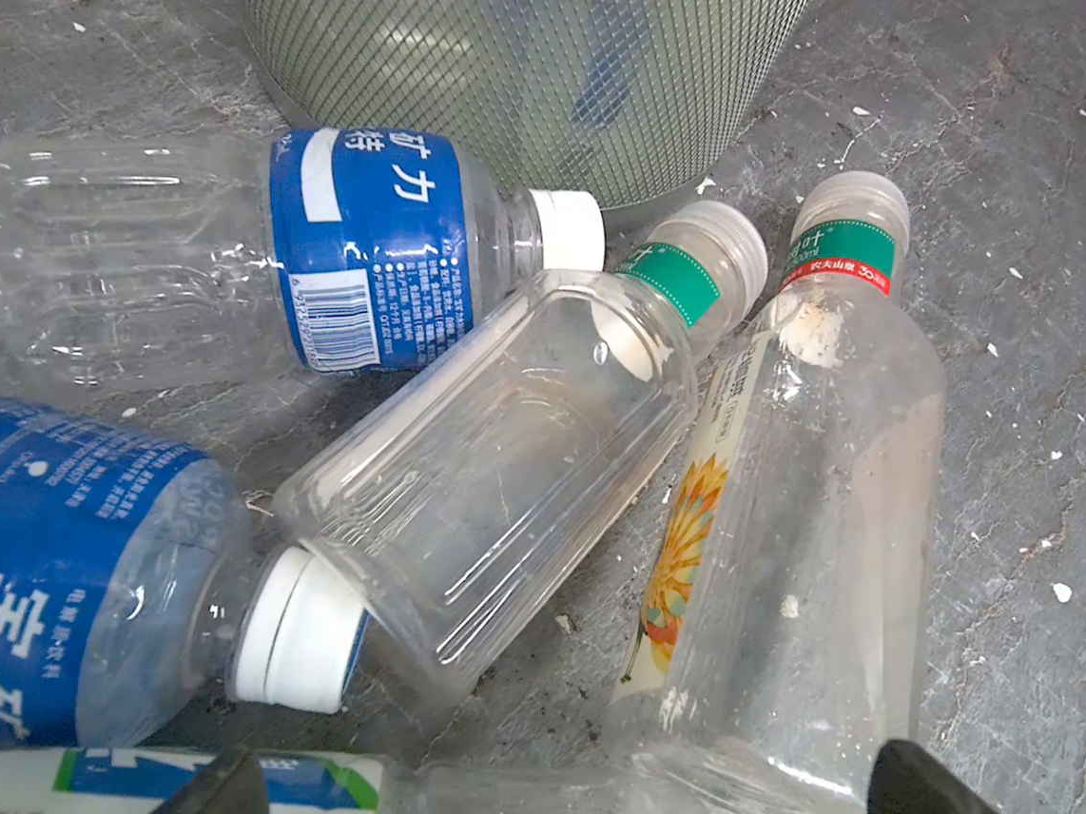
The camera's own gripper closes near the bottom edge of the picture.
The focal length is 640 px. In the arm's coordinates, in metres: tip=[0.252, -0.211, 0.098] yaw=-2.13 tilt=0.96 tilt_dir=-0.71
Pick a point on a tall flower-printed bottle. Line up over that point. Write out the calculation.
Tall flower-printed bottle: pixel (797, 529)
Spot straight below the gripper: (500, 790)
Error right in the image ≈ 0.063 m
Error up in the image ≈ 0.051 m
Image right, in the arm's axes = (cos(yaw), sin(yaw)) = (cos(-2.13), sin(-2.13)) = (-0.531, -0.848)
Image up, in the arm's axes = (-sin(yaw), cos(yaw)) = (0.848, -0.531)
Move = error right × image right + error up × image up = 0.063 × (-0.531, -0.848) + 0.051 × (0.848, -0.531) = (0.010, -0.081) m
Target = tip + move = (0.252, -0.211) + (0.010, -0.081) = (0.262, -0.292) m
Length of the move = √(0.010² + (-0.081)²) = 0.082 m
Lined up already (within 0.02 m)? 0.082 ≥ 0.02, so no
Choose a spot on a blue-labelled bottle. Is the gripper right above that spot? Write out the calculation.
Blue-labelled bottle: pixel (212, 262)
Spot straight below the gripper: (500, 790)
Error right in the image ≈ -0.079 m
Error up in the image ≈ 0.104 m
Image right, in the arm's axes = (cos(yaw), sin(yaw)) = (cos(-2.13), sin(-2.13)) = (-0.531, -0.848)
Image up, in the arm's axes = (-sin(yaw), cos(yaw)) = (0.848, -0.531)
Move = error right × image right + error up × image up = -0.079 × (-0.531, -0.848) + 0.104 × (0.848, -0.531) = (0.130, 0.012) m
Target = tip + move = (0.252, -0.211) + (0.130, 0.012) = (0.382, -0.199) m
Length of the move = √(0.130² + 0.012²) = 0.131 m
Lined up (within 0.02 m)? 0.131 ≥ 0.02, so no
